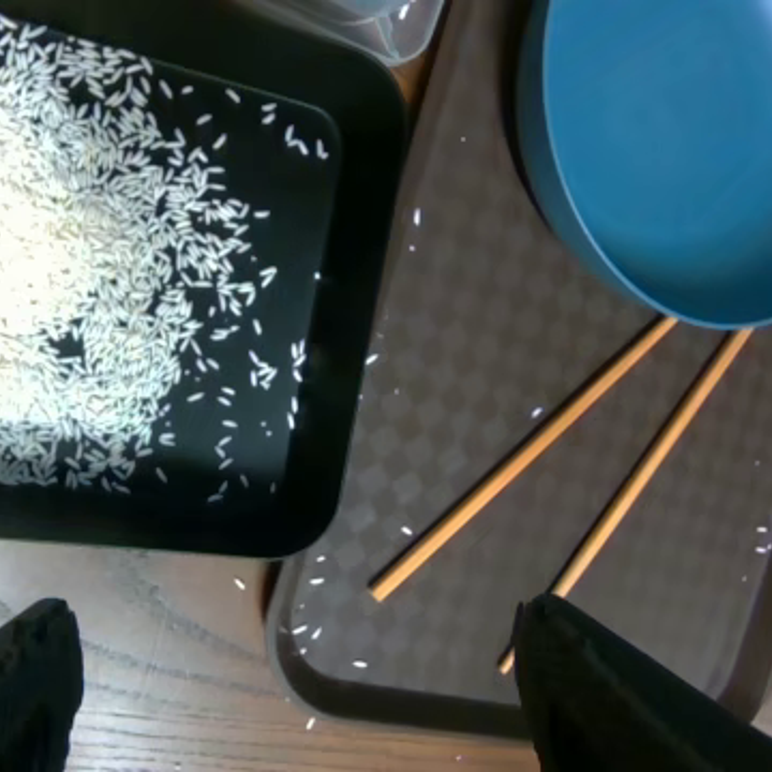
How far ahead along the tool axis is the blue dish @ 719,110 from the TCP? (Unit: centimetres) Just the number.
29.5
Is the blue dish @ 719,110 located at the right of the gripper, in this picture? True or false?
True.
